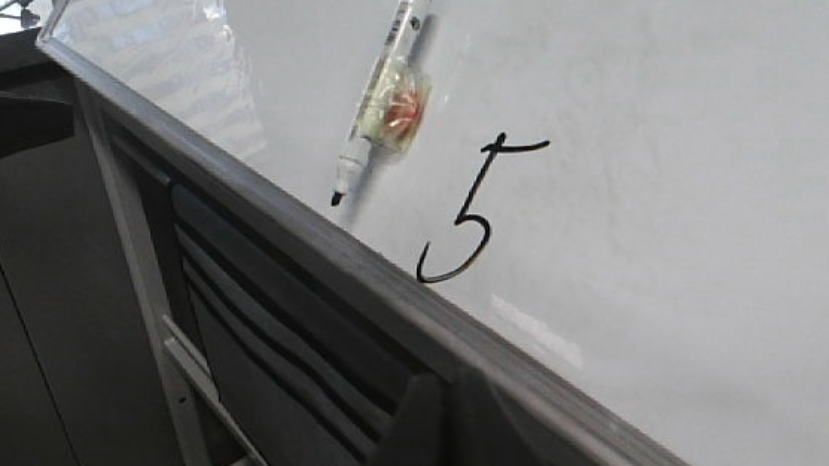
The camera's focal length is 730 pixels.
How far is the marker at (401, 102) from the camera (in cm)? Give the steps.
Real size ≈ 3.1 cm
Opposite edges: (367, 89), (422, 110)
Apparent size = sqrt((422 - 367)^2 + (110 - 89)^2) = 59 px
Distance from the camera = focal length * real size / apparent size = 730 * 3.1 / 59 = 38.4 cm
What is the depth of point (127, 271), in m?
1.03
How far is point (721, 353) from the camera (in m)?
0.26
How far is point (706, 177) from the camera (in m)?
0.29
